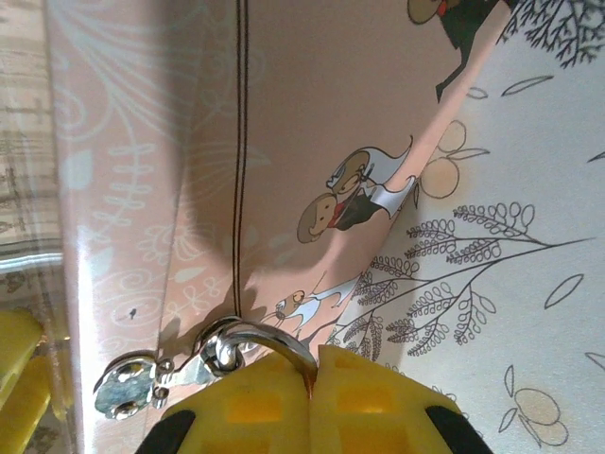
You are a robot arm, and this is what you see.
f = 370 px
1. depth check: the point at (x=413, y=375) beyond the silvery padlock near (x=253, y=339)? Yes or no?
yes
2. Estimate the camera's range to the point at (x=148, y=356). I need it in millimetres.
80mm
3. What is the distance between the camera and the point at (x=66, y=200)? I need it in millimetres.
52mm
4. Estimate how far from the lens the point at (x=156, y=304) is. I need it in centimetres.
7.3cm
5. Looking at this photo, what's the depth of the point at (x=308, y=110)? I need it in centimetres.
6.7cm
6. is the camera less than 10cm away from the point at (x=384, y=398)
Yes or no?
yes
